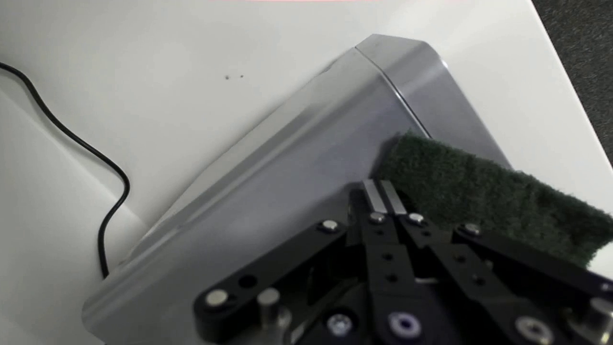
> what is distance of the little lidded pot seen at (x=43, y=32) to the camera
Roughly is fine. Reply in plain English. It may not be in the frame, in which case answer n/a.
n/a
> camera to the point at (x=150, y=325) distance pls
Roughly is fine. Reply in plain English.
Its depth is about 22 cm.
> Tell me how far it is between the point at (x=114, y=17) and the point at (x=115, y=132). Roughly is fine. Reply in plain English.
It's about 15 cm.
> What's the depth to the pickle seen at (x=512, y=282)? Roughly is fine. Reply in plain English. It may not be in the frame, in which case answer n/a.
n/a
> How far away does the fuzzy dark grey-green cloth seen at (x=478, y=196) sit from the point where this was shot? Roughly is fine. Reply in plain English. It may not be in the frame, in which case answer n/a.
Looks like 16 cm.
